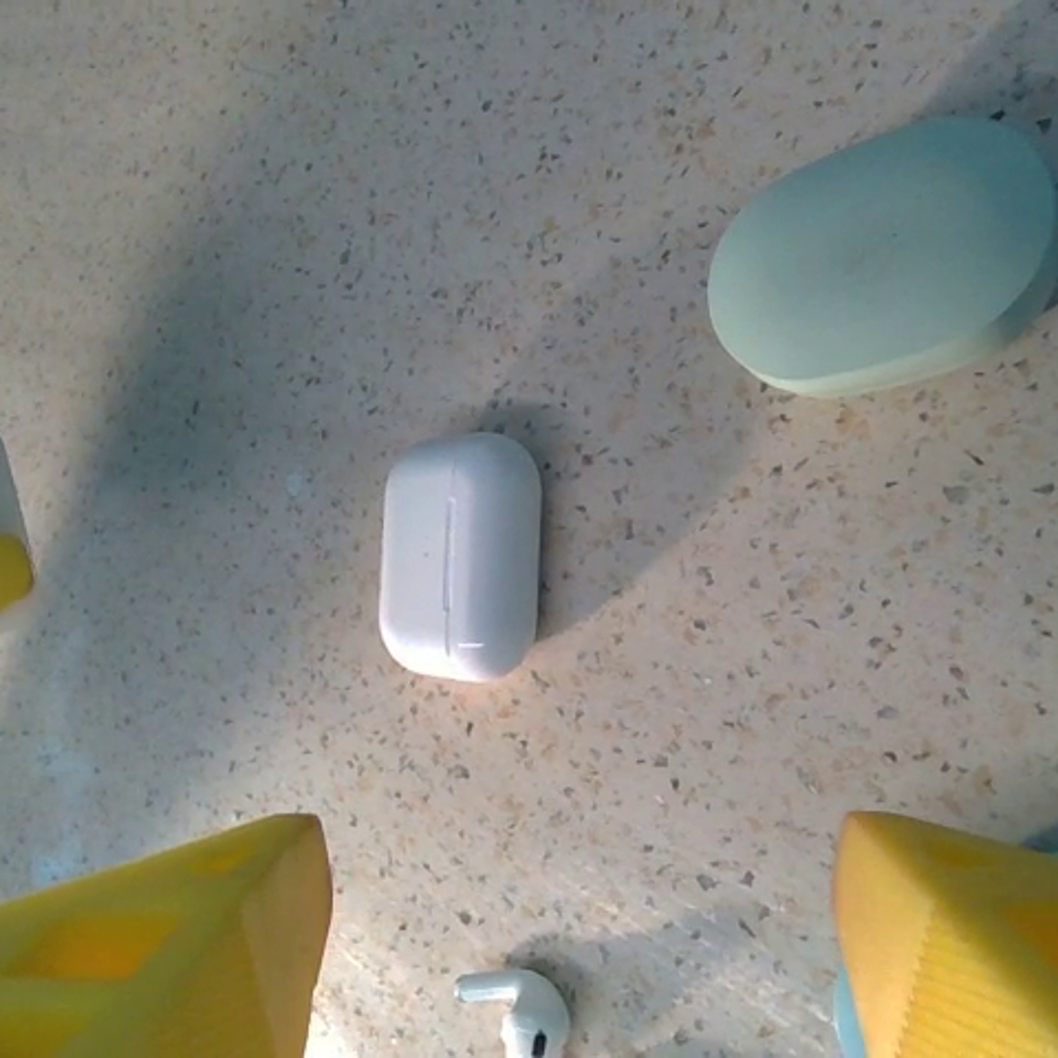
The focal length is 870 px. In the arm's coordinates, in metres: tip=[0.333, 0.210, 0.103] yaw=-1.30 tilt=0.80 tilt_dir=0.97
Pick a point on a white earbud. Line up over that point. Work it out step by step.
White earbud: at (536, 1019)
Going straight down, the gripper lands at: (839, 760)
Error right in the picture ≈ -0.067 m
Error up in the picture ≈ -0.060 m
Picture right, in the arm's axes = (cos(yaw), sin(yaw)) = (cos(-1.30), sin(-1.30)) = (0.267, -0.964)
Picture up, in the arm's axes = (-sin(yaw), cos(yaw)) = (0.964, 0.267)
Move = error right · picture right + error up · picture up = -0.067 · (0.267, -0.964) + (-0.060) · (0.964, 0.267) = (-0.076, 0.049) m
Goal = tip + move = (0.333, 0.210) + (-0.076, 0.049) = (0.257, 0.259) m
Length of the move = √((-0.076)² + 0.049²) = 0.090 m
Already lined up (within 0.02 m)? 0.090 ≥ 0.02, so no
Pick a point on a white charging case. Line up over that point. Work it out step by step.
White charging case: at (459, 589)
Going straight down, the gripper lands at: (839, 760)
Error right in the picture ≈ -0.079 m
Error up in the picture ≈ 0.036 m
Picture right, in the arm's axes = (cos(yaw), sin(yaw)) = (cos(-1.30), sin(-1.30)) = (0.267, -0.964)
Picture up, in the arm's axes = (-sin(yaw), cos(yaw)) = (0.964, 0.267)
Move = error right · picture right + error up · picture up = -0.079 · (0.267, -0.964) + 0.036 · (0.964, 0.267) = (0.014, 0.086) m
Goal = tip + move = (0.333, 0.210) + (0.014, 0.086) = (0.347, 0.296) m
Length of the move = √(0.014² + 0.086²) = 0.087 m
Already lined up (within 0.02 m)? 0.087 ≥ 0.02, so no
